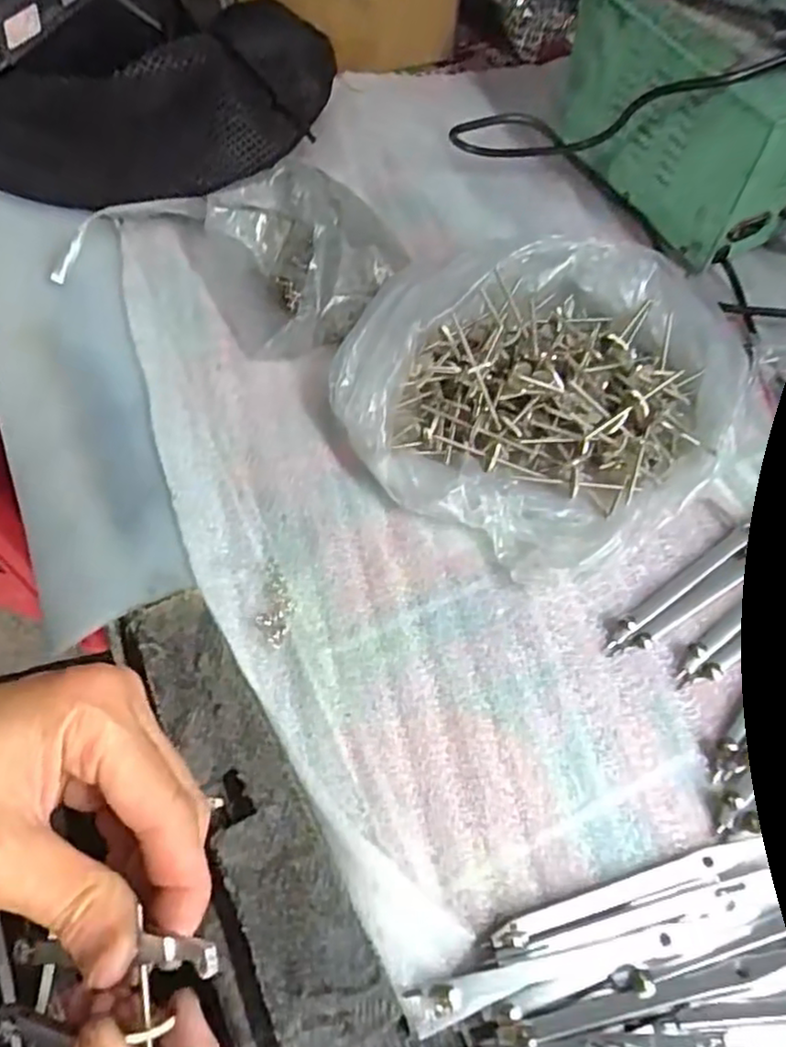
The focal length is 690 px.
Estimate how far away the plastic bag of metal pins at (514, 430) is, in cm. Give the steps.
Edges: (329, 393), (752, 393)
Real size ≈ 21.5 cm
Size in pixels = 752 - 329 = 423 px
Distance from the camera = focal length * real size / size in pixels = 690 * 21.5 / 423 = 35.1 cm
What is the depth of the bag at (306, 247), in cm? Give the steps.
Edges: (265, 171), (339, 345)
Real size ≈ 10.8 cm
Size in pixels = sqrt((339 - 265)^2 + (345 - 171)^2) = 189 px
Distance from the camera = focal length * real size / size in pixels = 690 * 10.8 / 189 = 39.4 cm
